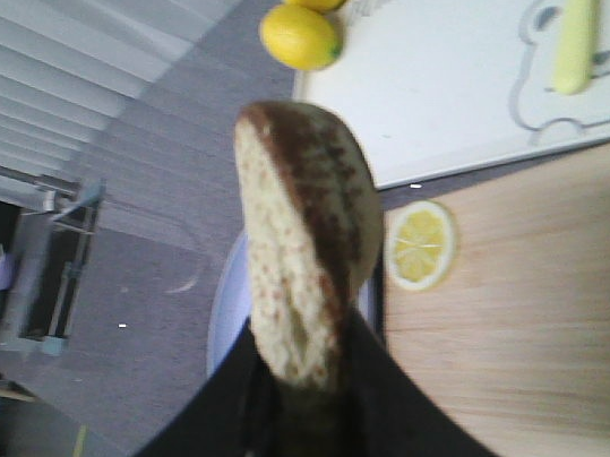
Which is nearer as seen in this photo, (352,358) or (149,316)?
(352,358)

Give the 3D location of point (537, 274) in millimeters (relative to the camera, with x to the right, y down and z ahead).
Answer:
(118, 23, 290)

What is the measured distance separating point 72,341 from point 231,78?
0.593 metres

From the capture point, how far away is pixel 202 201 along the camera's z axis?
70.9 centimetres

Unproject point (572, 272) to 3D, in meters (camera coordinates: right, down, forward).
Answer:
(0.129, 0.021, 0.275)

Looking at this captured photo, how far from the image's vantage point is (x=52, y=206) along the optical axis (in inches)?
53.75

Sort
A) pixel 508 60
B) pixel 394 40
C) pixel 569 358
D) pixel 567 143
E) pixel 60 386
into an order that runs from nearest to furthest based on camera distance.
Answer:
pixel 569 358, pixel 567 143, pixel 508 60, pixel 394 40, pixel 60 386

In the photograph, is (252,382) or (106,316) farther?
(106,316)

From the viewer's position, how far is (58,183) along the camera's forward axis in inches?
53.69

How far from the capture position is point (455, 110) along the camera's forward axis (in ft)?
1.270

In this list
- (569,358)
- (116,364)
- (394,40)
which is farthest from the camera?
(116,364)

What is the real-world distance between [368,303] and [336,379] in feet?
0.954

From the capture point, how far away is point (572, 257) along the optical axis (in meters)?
0.277

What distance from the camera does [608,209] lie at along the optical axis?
269 millimetres

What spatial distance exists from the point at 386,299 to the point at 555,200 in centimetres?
12.6

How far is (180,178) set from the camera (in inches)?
31.29

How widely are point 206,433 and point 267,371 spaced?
0.019 meters

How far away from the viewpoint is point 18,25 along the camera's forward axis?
3.044 feet

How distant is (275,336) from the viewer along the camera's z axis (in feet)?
0.295

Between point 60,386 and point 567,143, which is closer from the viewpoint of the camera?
point 567,143

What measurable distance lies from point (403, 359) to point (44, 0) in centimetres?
80.5

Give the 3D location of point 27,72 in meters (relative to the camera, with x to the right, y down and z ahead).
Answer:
(-0.551, -0.309, 1.093)

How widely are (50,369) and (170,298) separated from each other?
0.551 m
